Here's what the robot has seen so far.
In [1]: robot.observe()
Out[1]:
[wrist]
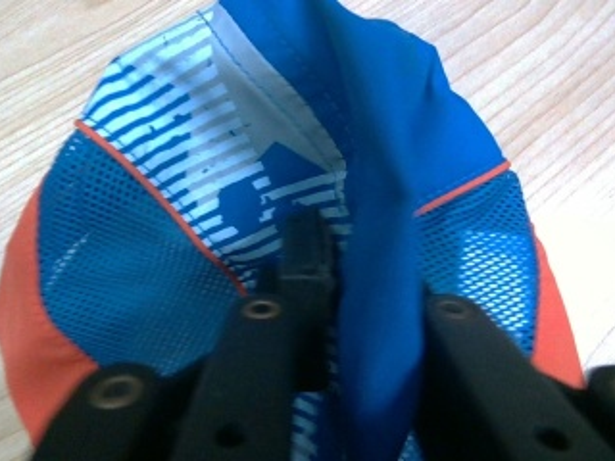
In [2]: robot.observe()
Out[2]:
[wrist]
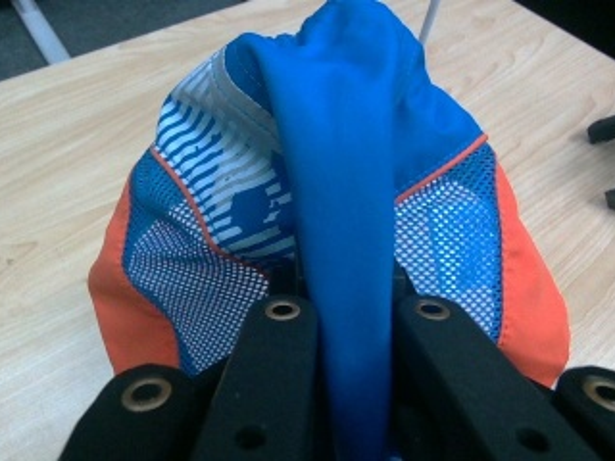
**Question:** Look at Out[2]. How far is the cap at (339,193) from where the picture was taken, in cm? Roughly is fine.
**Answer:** 8 cm

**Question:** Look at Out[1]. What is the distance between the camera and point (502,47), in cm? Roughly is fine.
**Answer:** 17 cm

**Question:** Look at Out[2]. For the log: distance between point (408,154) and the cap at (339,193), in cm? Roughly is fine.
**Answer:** 3 cm

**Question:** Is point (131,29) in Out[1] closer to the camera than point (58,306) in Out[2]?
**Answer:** yes

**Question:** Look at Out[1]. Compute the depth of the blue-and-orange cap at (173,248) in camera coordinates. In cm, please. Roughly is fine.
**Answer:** 11 cm

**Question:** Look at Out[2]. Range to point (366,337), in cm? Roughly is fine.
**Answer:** 8 cm

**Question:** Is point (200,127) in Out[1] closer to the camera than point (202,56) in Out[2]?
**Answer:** yes

